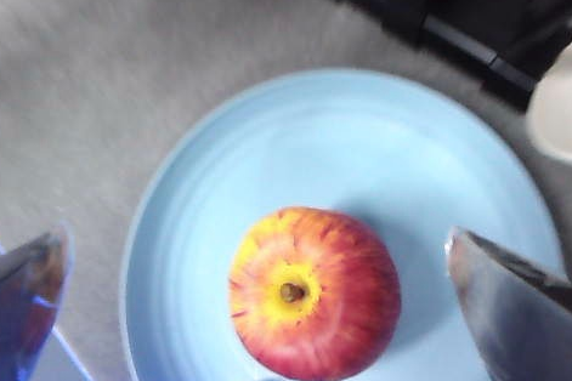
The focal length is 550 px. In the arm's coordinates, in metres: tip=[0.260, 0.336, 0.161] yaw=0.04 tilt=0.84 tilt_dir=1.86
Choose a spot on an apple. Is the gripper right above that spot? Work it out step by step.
Apple: at (315, 293)
Spot straight below the gripper: (314, 292)
Offset right in the image ≈ 0.001 m
Offset up in the image ≈ 0.001 m
Image right, in the arm's axes = (cos(yaw), sin(yaw)) = (cos(0.04), sin(0.04)) = (0.999, 0.040)
Image up, in the arm's axes = (-sin(yaw), cos(yaw)) = (-0.040, 0.999)
Move = offset right · image right + offset up · image up = 0.001 · (0.999, 0.040) + 0.001 · (-0.040, 0.999) = (0.001, 0.001) m
Target = tip + move = (0.260, 0.336) + (0.001, 0.001) = (0.261, 0.337) m
Length of the move = √(0.001² + 0.001²) = 0.001 m
Lined up (within 0.02 m)? 0.001 < 0.02, so yes
